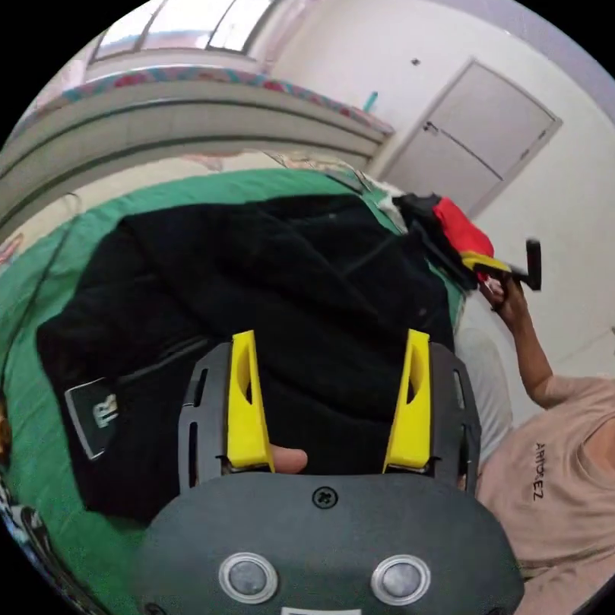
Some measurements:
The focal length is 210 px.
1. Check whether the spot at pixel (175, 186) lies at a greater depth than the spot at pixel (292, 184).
no
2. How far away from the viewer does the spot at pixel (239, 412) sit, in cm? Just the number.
7.4
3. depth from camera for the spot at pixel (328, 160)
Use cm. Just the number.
109.5
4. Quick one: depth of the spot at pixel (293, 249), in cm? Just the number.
36.0
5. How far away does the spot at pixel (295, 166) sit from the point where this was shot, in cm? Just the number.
83.4
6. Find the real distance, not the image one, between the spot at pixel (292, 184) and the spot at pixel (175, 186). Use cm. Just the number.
36.6
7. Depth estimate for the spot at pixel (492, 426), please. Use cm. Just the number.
33.1
